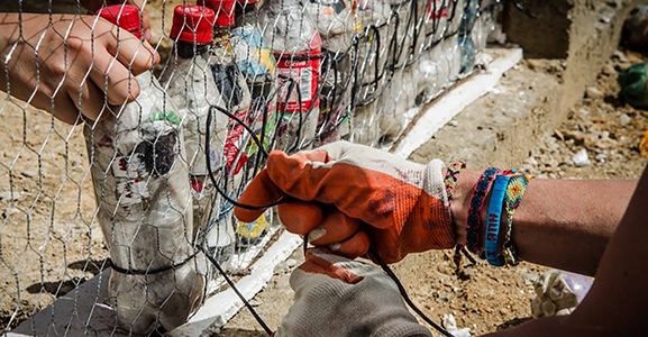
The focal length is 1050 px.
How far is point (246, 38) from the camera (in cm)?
80.1
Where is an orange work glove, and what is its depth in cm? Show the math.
Position in the image: (356, 200)
Endpoints: (251, 182), (448, 216)
Apparent size = sqrt((448 - 251)**2 + (216 - 182)**2) = 200 px
Actual size ~ 13.7 cm
Depth = focal length * actual size / apparent size = 1050 * 13.7 / 200 = 71.9 cm
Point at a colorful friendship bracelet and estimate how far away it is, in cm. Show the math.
Position in the image: (450, 193)
Endpoints: (453, 162), (458, 269)
Apparent size = sqrt((458 - 453)**2 + (269 - 162)**2) = 107 px
Actual size ~ 7.4 cm
Depth = focal length * actual size / apparent size = 1050 * 7.4 / 107 = 72.6 cm
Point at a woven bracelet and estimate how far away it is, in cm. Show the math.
Position in the image: (510, 209)
Endpoints: (507, 264), (518, 173)
Apparent size = sqrt((518 - 507)**2 + (264 - 173)**2) = 92 px
Actual size ~ 6.2 cm
Depth = focal length * actual size / apparent size = 1050 * 6.2 / 92 = 70.8 cm
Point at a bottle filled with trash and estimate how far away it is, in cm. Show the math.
Position in the image: (145, 203)
Endpoints: (122, 6), (161, 327)
Apparent size = sqrt((161 - 122)**2 + (327 - 6)**2) = 323 px
Actual size ~ 22.5 cm
Depth = focal length * actual size / apparent size = 1050 * 22.5 / 323 = 73.1 cm
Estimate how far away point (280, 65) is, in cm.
85.5
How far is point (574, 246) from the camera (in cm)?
69.9
